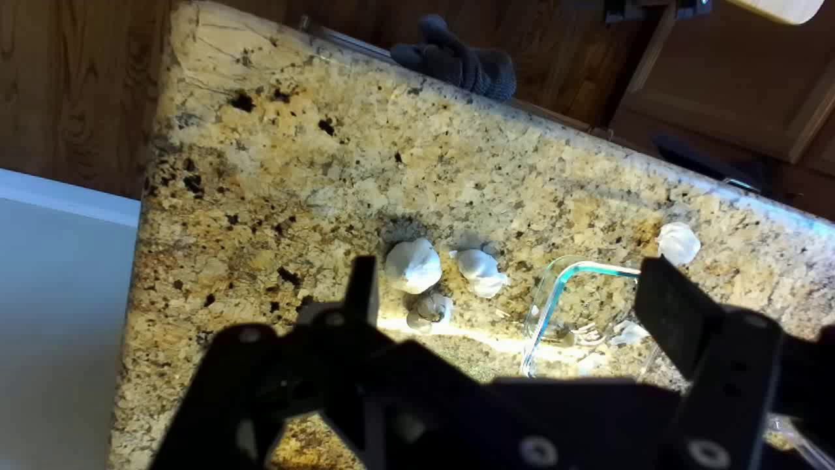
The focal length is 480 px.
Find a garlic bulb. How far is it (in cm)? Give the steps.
Position in the image: (413, 260)
Endpoints: (389, 281), (435, 251)
Span in pixels = √((435 - 389)² + (281 - 251)²) = 55 px
Actual span ≈ 5.8 cm
Distance = focal length × actual span / span in pixels = 480 × 5.8 / 55 = 50.6 cm
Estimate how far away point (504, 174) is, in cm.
51.7
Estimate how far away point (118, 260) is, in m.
1.084
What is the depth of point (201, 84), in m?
0.425
